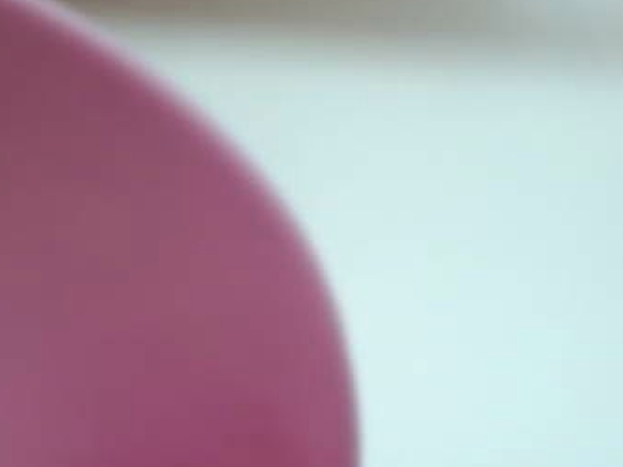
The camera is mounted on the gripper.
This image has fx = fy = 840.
spatial distance the surface at (389, 293) to the surface at (547, 253):
0.06 m
real distance the surface at (439, 201) to the surface at (484, 348):
0.07 m
measured depth of the surface at (413, 259):
0.31 m
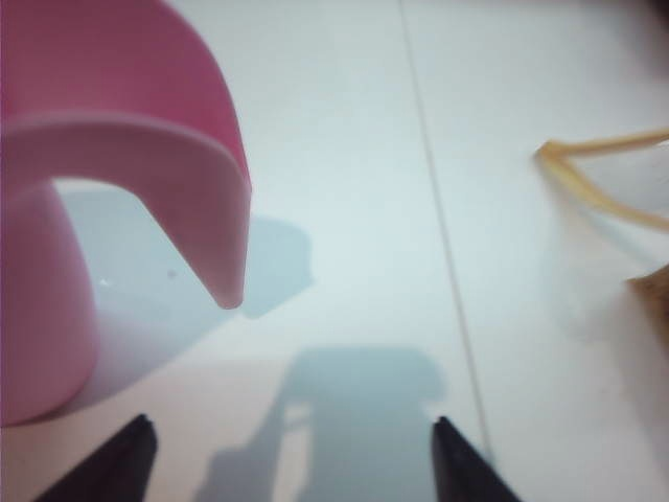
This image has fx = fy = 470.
spatial distance the surface at (429, 109) to the surface at (186, 382):
0.26 m
real distance the surface at (647, 103) to the surface at (431, 323):
0.28 m
measured depth of the surface at (429, 109):
0.37 m
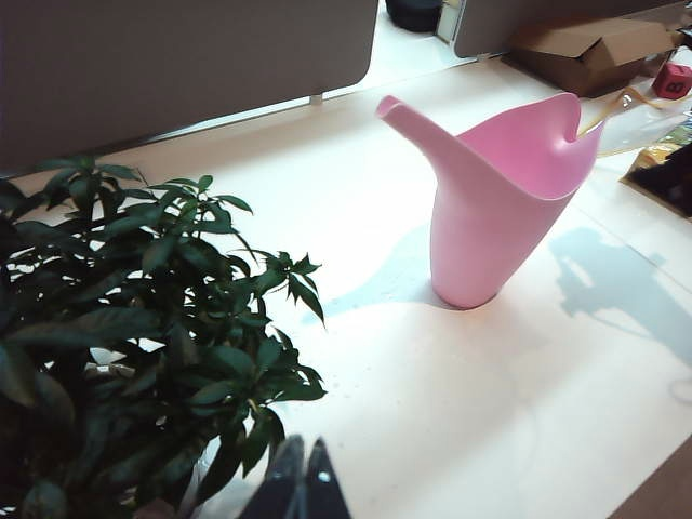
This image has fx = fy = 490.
spatial distance the surface at (131, 315) to the surface at (508, 293):
0.50 m
real distance the surface at (575, 389) to the surface at (61, 270):
0.49 m
measured depth of the surface at (61, 270):
0.20 m
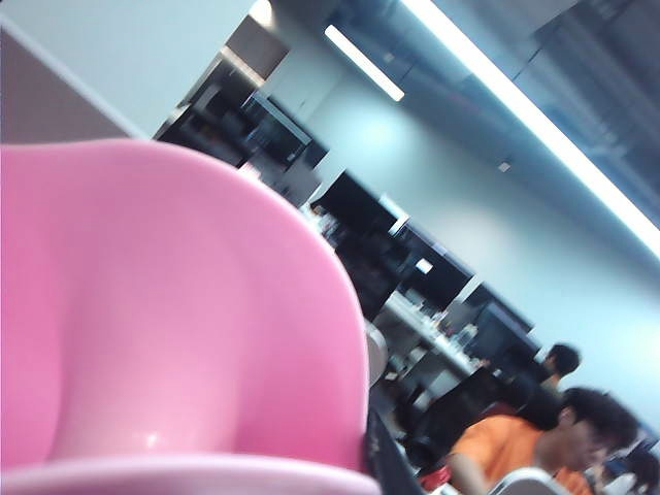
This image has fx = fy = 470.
spatial distance the surface at (186, 32) to the surface at (469, 36):
2.50 m
real distance the surface at (493, 176) to the surface at (430, 206):
0.68 m
measured depth of the surface at (300, 167):
3.68 m
